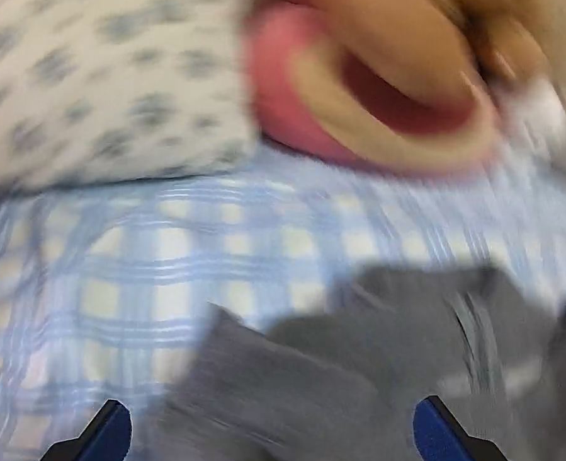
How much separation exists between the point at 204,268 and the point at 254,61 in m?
0.245

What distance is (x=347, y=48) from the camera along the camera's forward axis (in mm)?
368

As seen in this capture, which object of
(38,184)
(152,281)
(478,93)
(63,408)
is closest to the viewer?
(63,408)

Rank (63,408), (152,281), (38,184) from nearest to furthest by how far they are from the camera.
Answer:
(63,408), (152,281), (38,184)

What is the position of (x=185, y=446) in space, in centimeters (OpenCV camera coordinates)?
(-5.6, 12.2, 19.2)

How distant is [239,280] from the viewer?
11.60 inches

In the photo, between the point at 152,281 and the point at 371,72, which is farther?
the point at 371,72

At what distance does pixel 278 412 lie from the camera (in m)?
0.216

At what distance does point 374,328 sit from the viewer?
0.244m

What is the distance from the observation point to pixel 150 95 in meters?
0.327

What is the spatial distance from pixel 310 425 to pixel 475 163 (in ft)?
1.294

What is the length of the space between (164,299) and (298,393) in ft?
0.396

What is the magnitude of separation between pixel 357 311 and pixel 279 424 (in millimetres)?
93

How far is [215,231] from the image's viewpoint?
0.320 m

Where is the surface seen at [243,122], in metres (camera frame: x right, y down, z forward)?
(-0.040, -0.114, 0.396)

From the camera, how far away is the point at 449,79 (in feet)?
1.144

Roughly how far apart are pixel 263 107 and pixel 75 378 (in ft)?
1.082

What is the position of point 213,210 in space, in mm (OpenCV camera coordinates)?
(-62, -19, 340)

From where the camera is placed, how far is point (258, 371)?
0.774 feet

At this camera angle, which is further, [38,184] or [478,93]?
[478,93]

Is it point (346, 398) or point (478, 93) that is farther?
point (478, 93)

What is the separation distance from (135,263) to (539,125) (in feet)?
1.783

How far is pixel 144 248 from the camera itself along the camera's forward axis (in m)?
0.292
